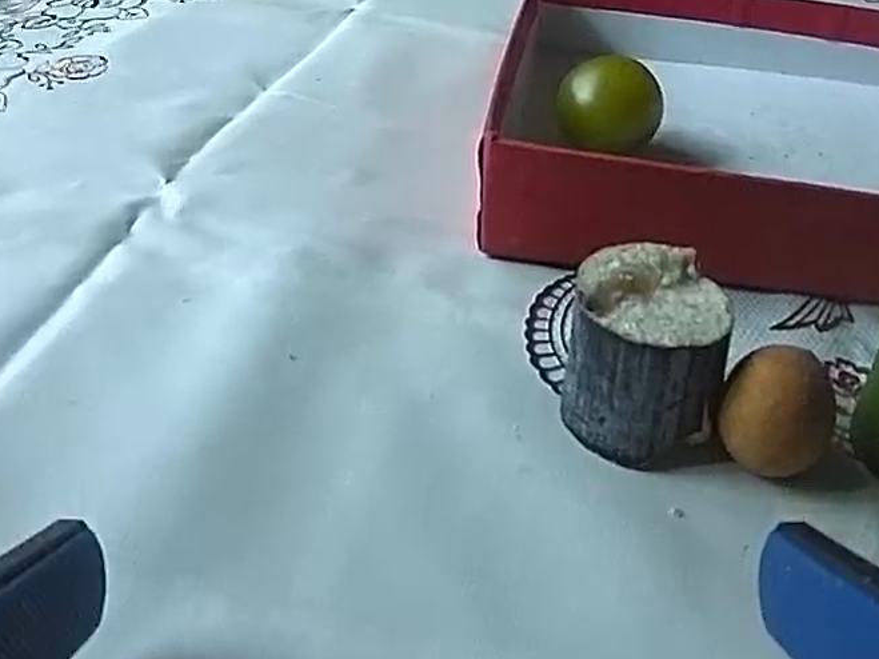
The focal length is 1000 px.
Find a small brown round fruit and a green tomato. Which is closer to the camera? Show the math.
Small brown round fruit: at (776, 403), depth ≈ 18.8 cm
Green tomato: at (606, 96), depth ≈ 30.2 cm
Comparison: 18.8 < 30.2
Closer: small brown round fruit
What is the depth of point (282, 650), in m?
0.158
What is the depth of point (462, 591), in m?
0.171
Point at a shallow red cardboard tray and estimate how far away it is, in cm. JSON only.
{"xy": [843, 151], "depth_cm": 33.3}
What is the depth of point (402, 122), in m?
0.340
